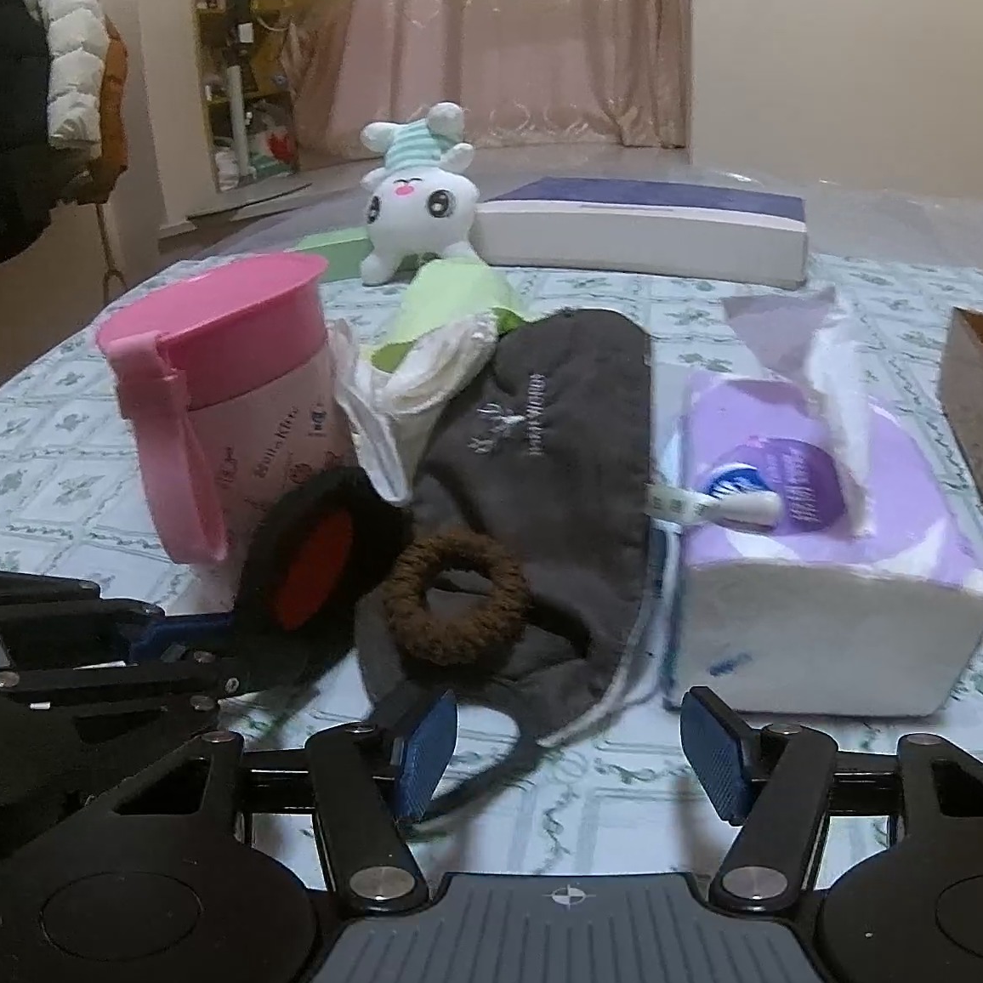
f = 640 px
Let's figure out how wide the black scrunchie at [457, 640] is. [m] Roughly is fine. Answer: 0.05
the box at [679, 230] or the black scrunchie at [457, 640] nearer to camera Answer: black scrunchie
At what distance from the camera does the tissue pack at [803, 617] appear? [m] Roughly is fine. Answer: 0.17
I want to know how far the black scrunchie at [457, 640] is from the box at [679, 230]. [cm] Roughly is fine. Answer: 50
